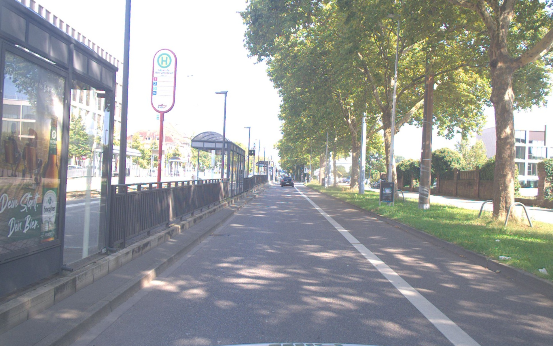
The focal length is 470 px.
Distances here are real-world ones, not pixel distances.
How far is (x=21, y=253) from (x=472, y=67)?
2297 centimetres

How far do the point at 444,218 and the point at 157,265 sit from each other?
38.8 feet

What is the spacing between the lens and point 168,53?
1049 cm

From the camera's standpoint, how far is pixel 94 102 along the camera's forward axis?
591cm

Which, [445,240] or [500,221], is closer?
[445,240]

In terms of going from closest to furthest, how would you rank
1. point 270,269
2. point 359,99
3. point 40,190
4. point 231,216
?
point 40,190, point 270,269, point 231,216, point 359,99

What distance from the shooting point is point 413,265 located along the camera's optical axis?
8.24 m

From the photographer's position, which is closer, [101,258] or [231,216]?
[101,258]

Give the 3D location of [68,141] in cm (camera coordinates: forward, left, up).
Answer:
(525, 240, 31)

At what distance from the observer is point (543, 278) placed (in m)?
6.69

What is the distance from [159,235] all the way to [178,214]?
6.13 feet

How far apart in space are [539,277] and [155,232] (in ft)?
22.6

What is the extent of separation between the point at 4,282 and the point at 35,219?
684 millimetres

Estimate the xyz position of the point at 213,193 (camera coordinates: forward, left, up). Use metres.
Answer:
(16.55, 2.42, -0.78)

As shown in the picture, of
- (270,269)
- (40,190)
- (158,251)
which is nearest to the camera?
(40,190)

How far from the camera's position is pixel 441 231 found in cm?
1180

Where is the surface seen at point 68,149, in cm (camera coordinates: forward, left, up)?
(523, 239, 22)

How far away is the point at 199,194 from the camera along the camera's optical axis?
44.6 ft

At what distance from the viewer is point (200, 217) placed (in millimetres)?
13044

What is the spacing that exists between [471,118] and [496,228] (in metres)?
30.7

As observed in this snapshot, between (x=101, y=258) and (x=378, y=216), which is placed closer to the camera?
(x=101, y=258)

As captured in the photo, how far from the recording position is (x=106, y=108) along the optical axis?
635 centimetres

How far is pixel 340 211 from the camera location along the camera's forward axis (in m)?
20.8
